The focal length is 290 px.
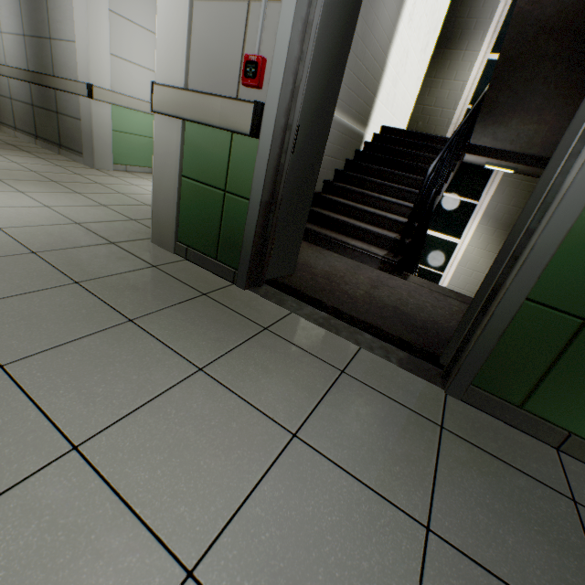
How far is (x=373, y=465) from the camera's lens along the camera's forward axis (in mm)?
1072

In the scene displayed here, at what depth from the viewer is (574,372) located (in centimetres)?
127

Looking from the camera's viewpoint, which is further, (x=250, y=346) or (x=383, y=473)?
(x=250, y=346)

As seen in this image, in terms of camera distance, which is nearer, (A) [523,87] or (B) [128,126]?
(A) [523,87]

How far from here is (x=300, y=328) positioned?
5.91 feet

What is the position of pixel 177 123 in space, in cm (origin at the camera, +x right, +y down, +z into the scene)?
(-78, -115, 200)

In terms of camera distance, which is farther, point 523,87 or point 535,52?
point 523,87

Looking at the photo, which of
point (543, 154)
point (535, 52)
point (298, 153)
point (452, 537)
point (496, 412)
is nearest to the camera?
point (452, 537)

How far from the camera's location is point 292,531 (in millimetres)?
827

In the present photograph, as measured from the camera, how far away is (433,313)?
8.29 feet

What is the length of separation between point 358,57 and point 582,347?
13.3 feet

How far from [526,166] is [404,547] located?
19.3 feet

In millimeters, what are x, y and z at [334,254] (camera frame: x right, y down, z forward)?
(489, -446, 3439)

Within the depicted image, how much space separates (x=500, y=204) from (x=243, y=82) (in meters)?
6.53

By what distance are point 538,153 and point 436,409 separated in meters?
4.83

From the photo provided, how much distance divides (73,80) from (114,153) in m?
1.01

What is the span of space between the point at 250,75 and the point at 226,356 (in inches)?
60.3

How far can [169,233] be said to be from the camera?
2.33 metres

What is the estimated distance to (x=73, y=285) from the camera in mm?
1653

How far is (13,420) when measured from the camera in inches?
36.3

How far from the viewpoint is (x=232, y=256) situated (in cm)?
210

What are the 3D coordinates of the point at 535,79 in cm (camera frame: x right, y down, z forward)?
(282, -248, 340)

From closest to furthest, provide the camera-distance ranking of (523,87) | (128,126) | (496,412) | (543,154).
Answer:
(496,412) < (523,87) < (543,154) < (128,126)
